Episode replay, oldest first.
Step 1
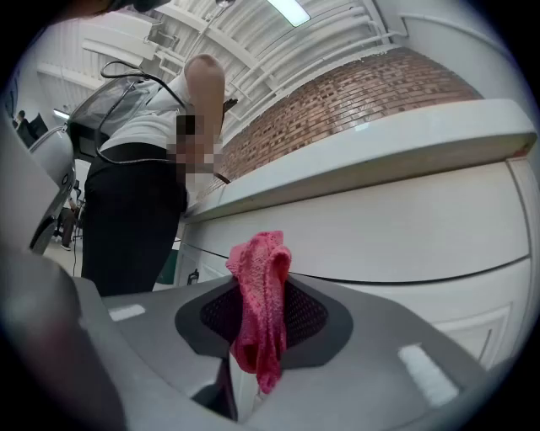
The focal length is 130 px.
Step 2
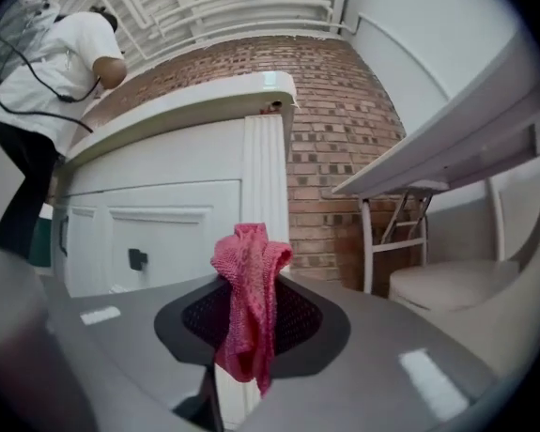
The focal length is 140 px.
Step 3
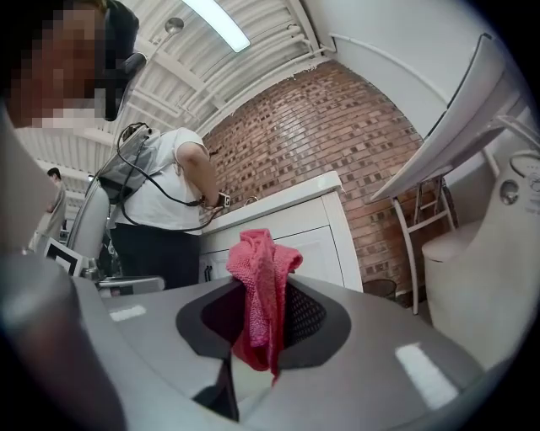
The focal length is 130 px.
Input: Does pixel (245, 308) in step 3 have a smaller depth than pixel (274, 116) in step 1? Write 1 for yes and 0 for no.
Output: 1
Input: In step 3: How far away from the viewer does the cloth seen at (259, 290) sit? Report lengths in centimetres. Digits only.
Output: 8.2
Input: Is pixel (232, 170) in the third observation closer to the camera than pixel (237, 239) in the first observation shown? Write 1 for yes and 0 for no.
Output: 0
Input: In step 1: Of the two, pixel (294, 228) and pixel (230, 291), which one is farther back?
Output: pixel (294, 228)
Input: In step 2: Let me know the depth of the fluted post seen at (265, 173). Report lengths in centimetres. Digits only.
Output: 15.6
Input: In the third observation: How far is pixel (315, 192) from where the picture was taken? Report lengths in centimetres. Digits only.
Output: 36.6
